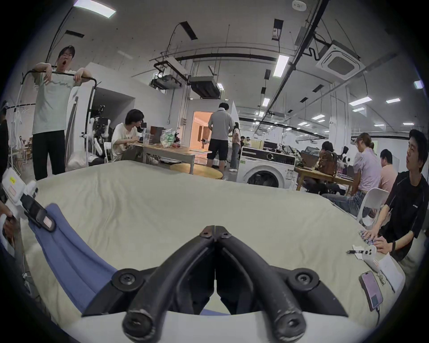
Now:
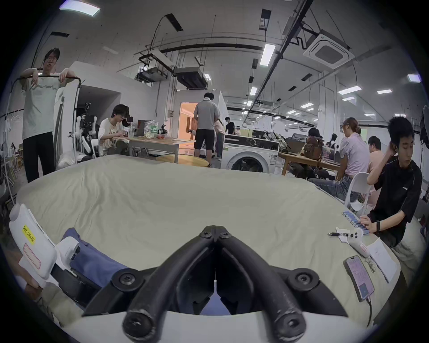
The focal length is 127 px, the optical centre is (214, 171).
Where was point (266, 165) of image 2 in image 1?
[282, 179]
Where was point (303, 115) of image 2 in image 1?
[314, 126]
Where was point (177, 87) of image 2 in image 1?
[191, 95]
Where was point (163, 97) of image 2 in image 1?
[176, 104]
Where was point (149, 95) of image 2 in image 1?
[163, 102]
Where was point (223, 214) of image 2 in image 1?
[251, 234]
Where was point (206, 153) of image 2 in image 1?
[219, 163]
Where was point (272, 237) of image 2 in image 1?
[299, 257]
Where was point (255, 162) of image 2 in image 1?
[270, 176]
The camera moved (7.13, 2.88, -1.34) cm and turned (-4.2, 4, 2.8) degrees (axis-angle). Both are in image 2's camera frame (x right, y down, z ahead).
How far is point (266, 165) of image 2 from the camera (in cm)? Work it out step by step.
In image 1: (282, 179)
Lens distortion: too large to triangulate
Depth ~ 125.3 cm
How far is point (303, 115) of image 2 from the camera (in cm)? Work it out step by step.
In image 1: (314, 126)
Lens distortion: too large to triangulate
Depth ~ 635.1 cm
